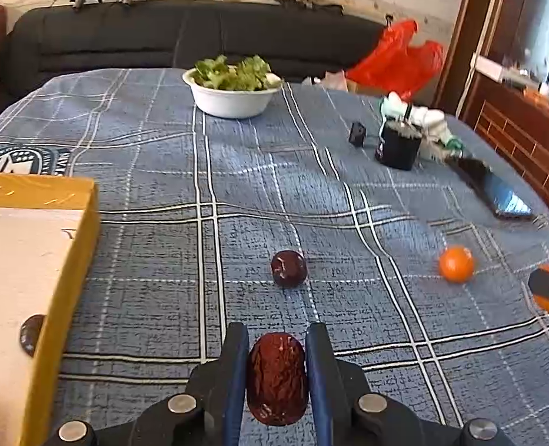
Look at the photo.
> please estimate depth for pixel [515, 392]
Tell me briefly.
That's 21.6 cm.
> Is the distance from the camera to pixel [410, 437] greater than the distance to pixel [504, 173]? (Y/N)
N.
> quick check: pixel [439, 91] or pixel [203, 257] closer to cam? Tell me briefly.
Pixel [203, 257] is in front.
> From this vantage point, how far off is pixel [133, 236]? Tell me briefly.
Depth: 29.6 cm.
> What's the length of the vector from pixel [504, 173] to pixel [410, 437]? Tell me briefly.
About 59.4 cm apart.
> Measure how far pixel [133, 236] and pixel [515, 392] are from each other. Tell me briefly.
The distance is about 34.3 cm.
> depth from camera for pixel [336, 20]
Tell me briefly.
140.4 cm from the camera.
